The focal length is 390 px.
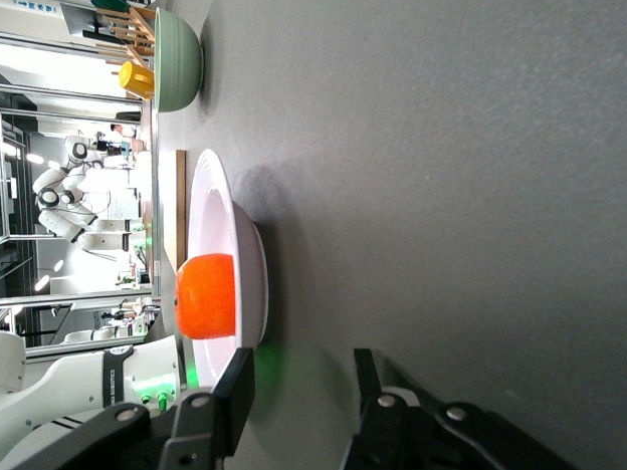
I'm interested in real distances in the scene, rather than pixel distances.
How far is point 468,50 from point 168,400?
84.3 centimetres

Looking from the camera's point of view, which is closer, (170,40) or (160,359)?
(170,40)

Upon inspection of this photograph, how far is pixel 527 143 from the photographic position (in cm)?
9.8

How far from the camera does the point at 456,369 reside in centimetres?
12.0

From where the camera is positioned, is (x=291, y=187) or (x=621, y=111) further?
(x=291, y=187)

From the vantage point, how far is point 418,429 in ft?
0.357

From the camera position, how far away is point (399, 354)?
0.146 m

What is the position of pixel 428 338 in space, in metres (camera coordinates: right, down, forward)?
(0.039, 0.036, 0.132)

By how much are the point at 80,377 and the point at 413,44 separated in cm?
85.1

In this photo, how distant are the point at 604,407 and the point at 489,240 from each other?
46mm

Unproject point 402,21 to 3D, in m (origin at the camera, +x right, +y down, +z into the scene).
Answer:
(0.033, -0.078, 0.142)

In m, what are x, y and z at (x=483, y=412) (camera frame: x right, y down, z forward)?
(0.047, 0.049, 0.106)

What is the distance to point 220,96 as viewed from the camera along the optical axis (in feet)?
1.405

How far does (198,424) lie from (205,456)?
0.019 m

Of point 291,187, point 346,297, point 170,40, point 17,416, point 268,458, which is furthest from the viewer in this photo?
point 17,416

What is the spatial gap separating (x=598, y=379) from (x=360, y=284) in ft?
0.321

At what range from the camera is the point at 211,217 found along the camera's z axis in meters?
0.363

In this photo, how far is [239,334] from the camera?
220 millimetres

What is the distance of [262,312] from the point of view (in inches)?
10.40

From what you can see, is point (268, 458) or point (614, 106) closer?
point (614, 106)

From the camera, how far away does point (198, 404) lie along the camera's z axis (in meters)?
0.116

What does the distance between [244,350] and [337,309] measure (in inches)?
2.11

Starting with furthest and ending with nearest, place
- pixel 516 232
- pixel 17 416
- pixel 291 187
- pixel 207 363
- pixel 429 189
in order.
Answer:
1. pixel 17 416
2. pixel 207 363
3. pixel 291 187
4. pixel 429 189
5. pixel 516 232
